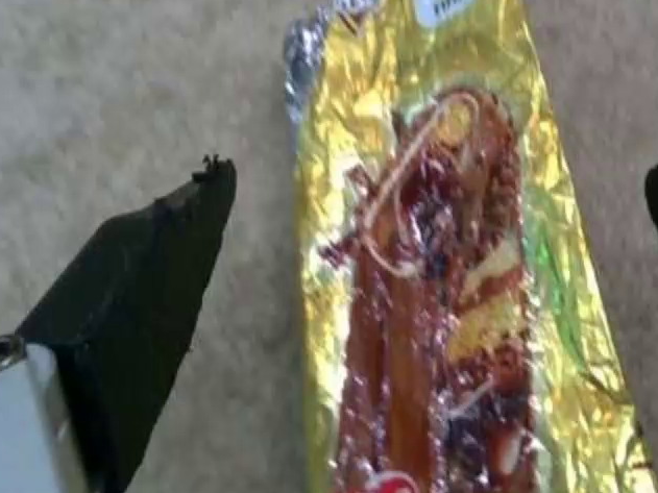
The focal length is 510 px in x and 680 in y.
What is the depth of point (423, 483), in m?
0.114
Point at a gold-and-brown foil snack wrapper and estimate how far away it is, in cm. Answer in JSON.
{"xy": [466, 384], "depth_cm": 11.9}
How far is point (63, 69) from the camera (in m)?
0.191
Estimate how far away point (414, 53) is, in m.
0.156
